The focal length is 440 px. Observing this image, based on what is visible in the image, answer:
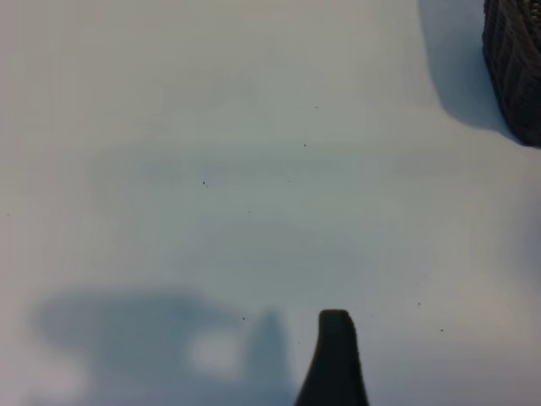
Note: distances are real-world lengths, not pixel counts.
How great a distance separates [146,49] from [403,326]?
257mm

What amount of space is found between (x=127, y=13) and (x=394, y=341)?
301 millimetres

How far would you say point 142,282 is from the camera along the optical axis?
0.240 meters

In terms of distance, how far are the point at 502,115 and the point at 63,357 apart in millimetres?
311

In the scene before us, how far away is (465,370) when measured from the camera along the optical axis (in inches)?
8.84

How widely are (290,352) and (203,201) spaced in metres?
0.100

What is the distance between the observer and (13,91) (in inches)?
11.75

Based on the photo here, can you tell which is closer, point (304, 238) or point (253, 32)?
point (304, 238)

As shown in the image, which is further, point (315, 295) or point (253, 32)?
point (253, 32)

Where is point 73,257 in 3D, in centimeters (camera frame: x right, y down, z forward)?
(-11.3, 3.7, 24.5)

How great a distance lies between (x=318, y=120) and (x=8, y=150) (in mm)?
199

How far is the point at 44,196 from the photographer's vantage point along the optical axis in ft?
0.860

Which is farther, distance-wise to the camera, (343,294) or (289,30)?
(289,30)

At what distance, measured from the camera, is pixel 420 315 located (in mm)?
237

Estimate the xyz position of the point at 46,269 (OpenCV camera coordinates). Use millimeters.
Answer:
(-126, 43, 241)

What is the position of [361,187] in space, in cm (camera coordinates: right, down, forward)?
(5.4, -0.3, 27.4)

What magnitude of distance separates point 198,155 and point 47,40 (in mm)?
153

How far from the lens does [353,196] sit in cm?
27.1

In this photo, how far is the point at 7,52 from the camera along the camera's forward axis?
315 millimetres

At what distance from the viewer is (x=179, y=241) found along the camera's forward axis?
252 mm

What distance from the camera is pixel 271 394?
21.6 cm
